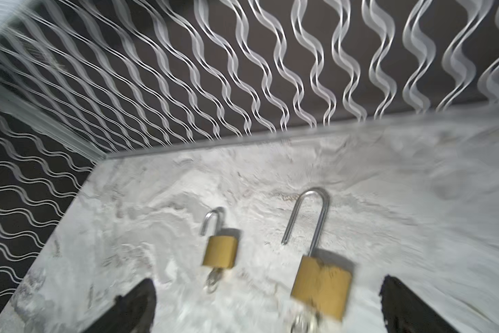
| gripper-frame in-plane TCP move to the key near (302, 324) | Right: 3.8 centimeters; down: 17.3 centimeters |
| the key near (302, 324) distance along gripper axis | 8.5 centimeters |
